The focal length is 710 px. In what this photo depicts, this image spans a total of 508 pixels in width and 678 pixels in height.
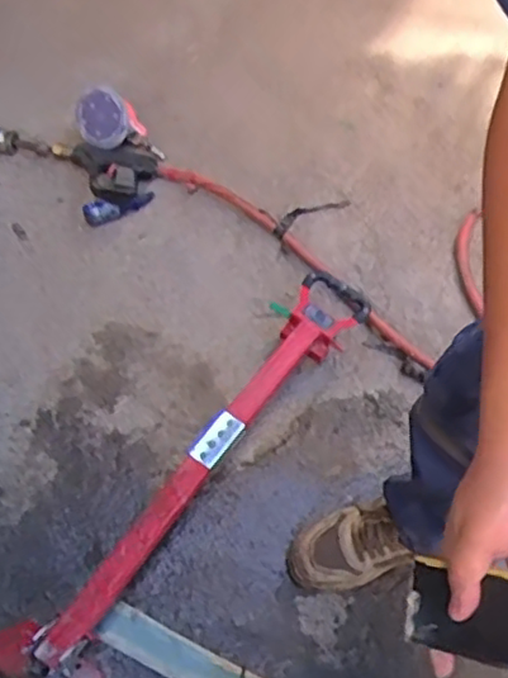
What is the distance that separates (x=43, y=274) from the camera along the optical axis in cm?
120.7

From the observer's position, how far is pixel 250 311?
123.5 cm

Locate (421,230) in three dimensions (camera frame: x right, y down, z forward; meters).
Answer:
(0.330, -0.215, 1.394)

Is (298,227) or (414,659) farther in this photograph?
(298,227)

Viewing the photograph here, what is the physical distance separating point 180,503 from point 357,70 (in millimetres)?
1162

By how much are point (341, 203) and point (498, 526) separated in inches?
42.42

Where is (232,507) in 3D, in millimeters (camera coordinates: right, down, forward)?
(-32, 254, 1079)

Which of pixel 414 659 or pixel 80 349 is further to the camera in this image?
pixel 80 349

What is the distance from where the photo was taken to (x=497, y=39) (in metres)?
1.78

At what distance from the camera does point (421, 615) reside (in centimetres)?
47.1

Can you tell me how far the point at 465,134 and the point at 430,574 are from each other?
1284 millimetres

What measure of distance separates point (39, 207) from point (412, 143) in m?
0.80

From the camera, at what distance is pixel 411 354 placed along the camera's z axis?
49.76 inches

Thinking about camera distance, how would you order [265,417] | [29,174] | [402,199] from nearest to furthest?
1. [265,417]
2. [29,174]
3. [402,199]

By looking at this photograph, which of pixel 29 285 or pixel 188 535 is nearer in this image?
pixel 188 535

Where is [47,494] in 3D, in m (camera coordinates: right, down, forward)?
(-0.297, 0.224, 1.041)

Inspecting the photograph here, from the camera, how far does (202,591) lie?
1010 millimetres

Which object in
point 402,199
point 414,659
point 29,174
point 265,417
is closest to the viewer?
point 414,659

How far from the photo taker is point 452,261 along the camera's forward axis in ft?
4.47

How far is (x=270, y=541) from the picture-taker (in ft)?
3.47

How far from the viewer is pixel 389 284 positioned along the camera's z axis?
1.33 metres

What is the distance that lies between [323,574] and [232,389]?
0.32 metres

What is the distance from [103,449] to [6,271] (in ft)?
1.17
